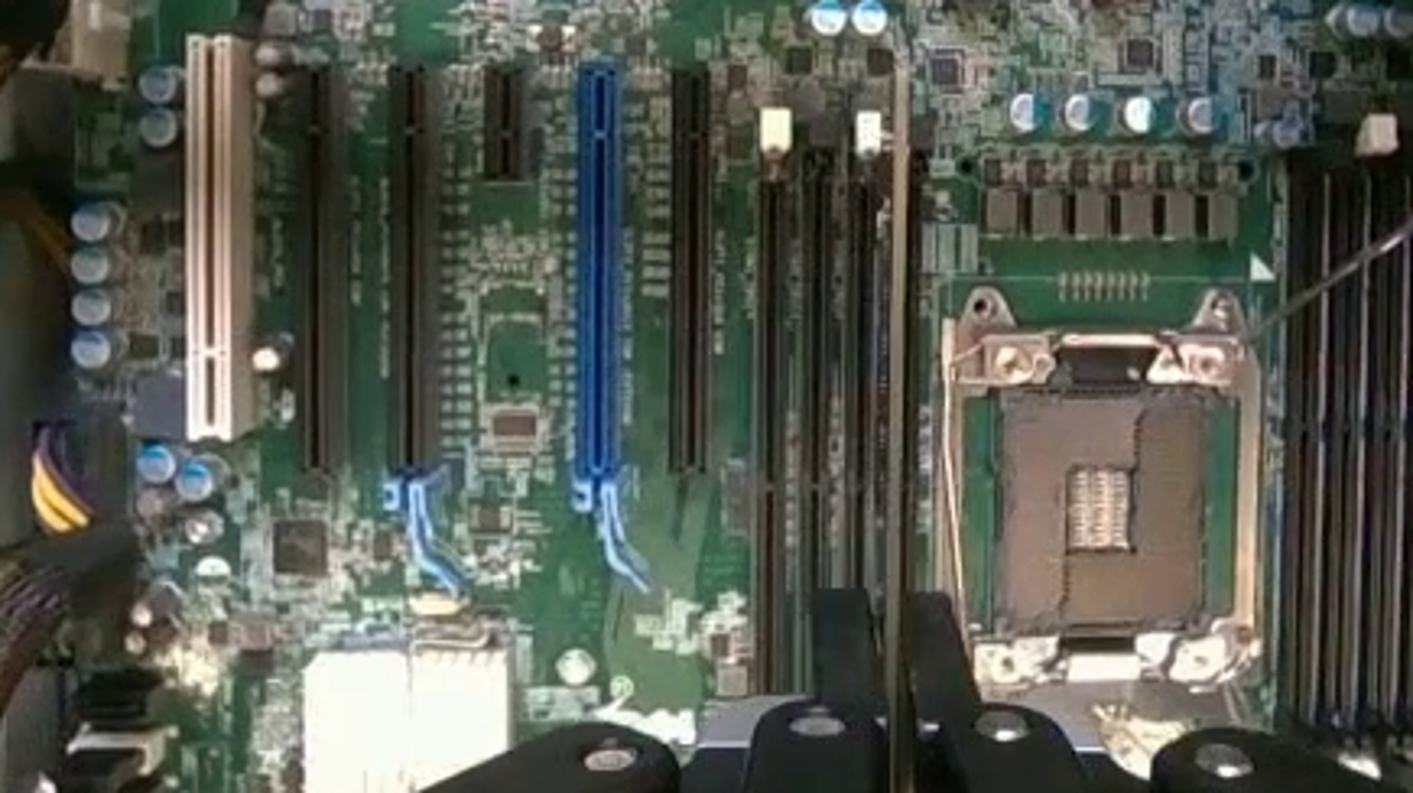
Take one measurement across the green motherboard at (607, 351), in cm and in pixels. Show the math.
Actual span ≈ 27.1 cm
Opposite edges: (84, 386), (1273, 307)
Apparent span = √((1273 − 84)² + (386 − 307)²) = 1192 px
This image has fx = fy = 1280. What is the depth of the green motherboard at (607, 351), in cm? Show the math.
Distance from the camera = focal length × actual span ÷ apparent span = 1280 × 27.1 ÷ 1192 = 29.1 cm
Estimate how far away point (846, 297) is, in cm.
29.1
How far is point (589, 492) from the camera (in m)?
0.28
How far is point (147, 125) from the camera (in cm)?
27.4
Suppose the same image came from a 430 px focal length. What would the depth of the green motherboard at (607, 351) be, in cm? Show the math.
Distance from the camera = focal length × actual span ÷ apparent span = 430 × 27.1 ÷ 1192 = 9.8 cm
